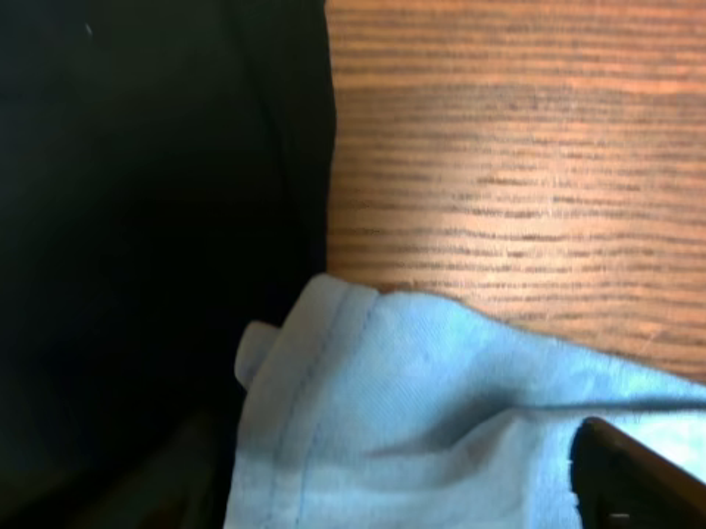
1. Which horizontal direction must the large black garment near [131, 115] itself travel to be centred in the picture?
right
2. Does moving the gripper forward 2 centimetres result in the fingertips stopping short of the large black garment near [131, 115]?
yep
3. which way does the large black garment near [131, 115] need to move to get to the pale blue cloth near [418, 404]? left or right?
right
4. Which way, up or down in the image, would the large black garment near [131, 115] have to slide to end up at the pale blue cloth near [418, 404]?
down
